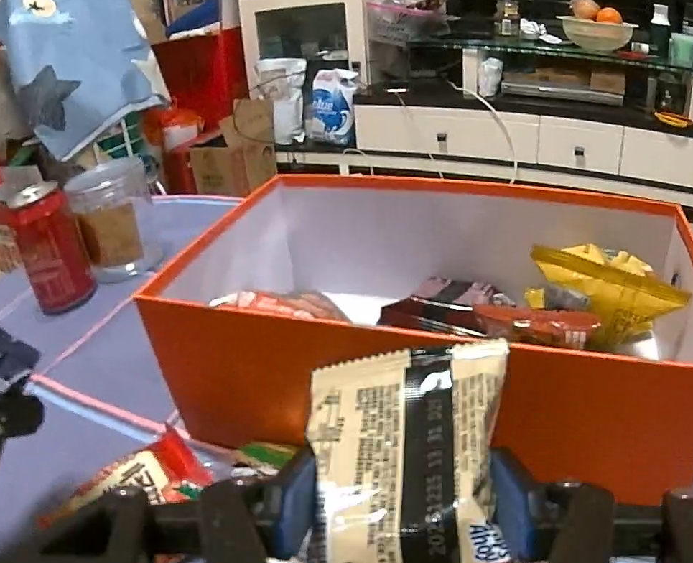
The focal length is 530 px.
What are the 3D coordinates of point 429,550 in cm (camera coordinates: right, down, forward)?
(1.8, 6.2, 11.2)

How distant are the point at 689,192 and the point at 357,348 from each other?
1452 mm

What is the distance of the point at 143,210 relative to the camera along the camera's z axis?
0.499 metres

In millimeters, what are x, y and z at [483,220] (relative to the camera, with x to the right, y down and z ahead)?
(91, -41, 349)

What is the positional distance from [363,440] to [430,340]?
76 millimetres

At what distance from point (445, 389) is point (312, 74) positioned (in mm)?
1764

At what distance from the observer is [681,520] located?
68 mm

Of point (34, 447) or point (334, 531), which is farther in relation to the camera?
point (34, 447)

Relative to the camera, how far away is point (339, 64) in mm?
1709

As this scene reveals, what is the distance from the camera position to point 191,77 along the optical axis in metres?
1.815

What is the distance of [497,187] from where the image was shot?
13.22 inches

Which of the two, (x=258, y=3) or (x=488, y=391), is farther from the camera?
(x=258, y=3)

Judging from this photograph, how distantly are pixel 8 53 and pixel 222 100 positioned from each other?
31.95 inches

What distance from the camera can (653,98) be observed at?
4.407 feet

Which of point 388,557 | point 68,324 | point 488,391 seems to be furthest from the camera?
point 68,324

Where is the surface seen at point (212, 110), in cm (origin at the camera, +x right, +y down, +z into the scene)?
(-50.0, -62.4, 185.4)

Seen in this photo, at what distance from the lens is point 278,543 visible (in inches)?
3.62

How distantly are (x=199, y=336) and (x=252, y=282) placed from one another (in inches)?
4.70

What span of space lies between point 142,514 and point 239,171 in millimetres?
1654

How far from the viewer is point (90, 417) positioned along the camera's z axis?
33.7 cm

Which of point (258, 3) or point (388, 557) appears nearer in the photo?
point (388, 557)

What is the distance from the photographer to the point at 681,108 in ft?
4.191

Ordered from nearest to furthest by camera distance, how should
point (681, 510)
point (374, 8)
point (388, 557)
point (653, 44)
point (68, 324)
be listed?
point (681, 510)
point (388, 557)
point (68, 324)
point (653, 44)
point (374, 8)
